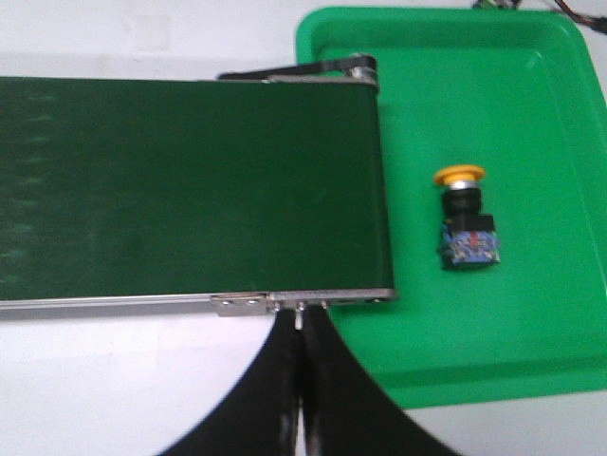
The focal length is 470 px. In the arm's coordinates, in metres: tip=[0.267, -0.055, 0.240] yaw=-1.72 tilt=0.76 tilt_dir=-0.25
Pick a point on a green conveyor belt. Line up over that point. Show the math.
Green conveyor belt: pixel (191, 190)
Spot straight below the gripper: (280, 391)
Offset right in the picture ~ -0.060 m
Offset up in the picture ~ 0.115 m
Picture right, in the arm's axes = (cos(yaw), sin(yaw)) = (cos(-1.72), sin(-1.72)) = (-0.149, -0.989)
Picture up, in the arm's axes = (-sin(yaw), cos(yaw)) = (0.989, -0.149)
Move = offset right * picture right + offset up * picture up = -0.060 * (-0.149, -0.989) + 0.115 * (0.989, -0.149) = (0.123, 0.042) m
New position = tip + move = (0.267, -0.055) + (0.123, 0.042) = (0.390, -0.013) m
Distance to move = sqrt(0.123**2 + 0.042**2) = 0.130 m
Lined up before moving (within 0.02 m)? 0.130 >= 0.02, so no
